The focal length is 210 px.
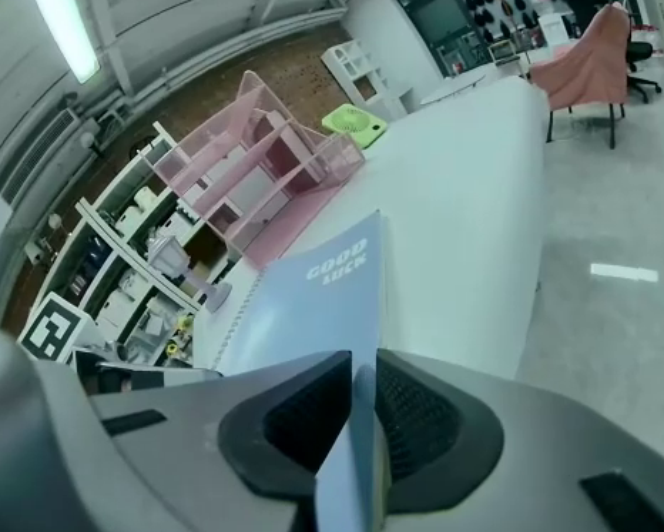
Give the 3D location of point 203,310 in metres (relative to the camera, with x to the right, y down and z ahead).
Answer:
(-0.330, 0.116, 0.518)

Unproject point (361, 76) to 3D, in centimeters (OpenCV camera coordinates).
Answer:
(41.3, -326.4, 287.8)

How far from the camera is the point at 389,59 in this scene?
2854 millimetres

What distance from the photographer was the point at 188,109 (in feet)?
6.775

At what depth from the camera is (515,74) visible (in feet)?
5.700

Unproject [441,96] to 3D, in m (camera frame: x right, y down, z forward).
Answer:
(0.652, -1.050, 0.984)

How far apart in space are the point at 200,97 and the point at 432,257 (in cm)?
338.1

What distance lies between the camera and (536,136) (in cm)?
16.5

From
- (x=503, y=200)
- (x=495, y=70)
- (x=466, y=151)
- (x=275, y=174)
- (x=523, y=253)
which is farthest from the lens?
(x=495, y=70)

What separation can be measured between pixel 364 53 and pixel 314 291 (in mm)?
4671

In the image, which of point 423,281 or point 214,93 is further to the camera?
point 214,93

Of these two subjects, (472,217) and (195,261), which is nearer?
(472,217)

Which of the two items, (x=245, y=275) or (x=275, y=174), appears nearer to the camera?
(x=245, y=275)

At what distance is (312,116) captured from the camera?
2.894 meters

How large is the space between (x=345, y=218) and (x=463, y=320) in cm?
22.5

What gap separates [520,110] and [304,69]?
3.888 meters

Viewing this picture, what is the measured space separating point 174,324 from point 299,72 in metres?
3.799

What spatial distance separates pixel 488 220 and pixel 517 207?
0.089ft

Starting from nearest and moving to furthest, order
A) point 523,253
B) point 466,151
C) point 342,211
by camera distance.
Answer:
point 523,253, point 466,151, point 342,211

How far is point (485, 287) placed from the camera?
0.108 meters

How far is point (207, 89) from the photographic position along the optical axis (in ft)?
6.896

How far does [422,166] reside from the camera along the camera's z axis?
0.844 feet

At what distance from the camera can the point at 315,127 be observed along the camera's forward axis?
296.1 centimetres
